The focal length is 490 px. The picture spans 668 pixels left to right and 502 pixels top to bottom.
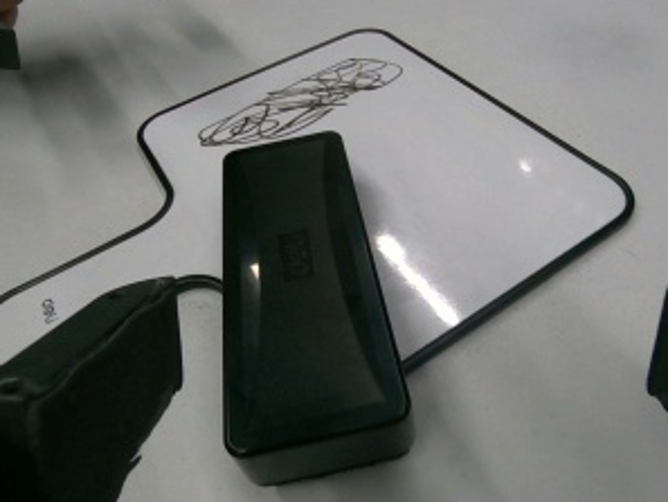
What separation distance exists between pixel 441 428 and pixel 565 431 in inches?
1.47

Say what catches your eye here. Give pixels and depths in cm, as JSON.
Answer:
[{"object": "eraser", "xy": [309, 300], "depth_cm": 14.9}]

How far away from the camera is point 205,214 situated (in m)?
0.224

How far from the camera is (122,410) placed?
72 millimetres

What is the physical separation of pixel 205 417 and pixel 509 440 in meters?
0.098

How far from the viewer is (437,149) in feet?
0.749

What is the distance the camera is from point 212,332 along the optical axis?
18.6 centimetres

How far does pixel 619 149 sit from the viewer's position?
8.48 inches

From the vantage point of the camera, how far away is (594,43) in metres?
0.272

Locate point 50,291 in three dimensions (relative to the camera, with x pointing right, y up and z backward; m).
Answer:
(-0.116, -0.017, -0.208)

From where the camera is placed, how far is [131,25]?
368 millimetres

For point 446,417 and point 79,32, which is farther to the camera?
point 79,32

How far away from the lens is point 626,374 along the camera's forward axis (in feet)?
0.495

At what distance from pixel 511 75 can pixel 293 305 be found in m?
0.194

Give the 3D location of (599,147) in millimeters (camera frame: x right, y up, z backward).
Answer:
(123, 48, -218)

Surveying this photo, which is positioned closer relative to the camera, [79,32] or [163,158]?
[163,158]

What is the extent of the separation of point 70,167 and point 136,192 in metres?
0.049

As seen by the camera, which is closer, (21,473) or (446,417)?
(21,473)
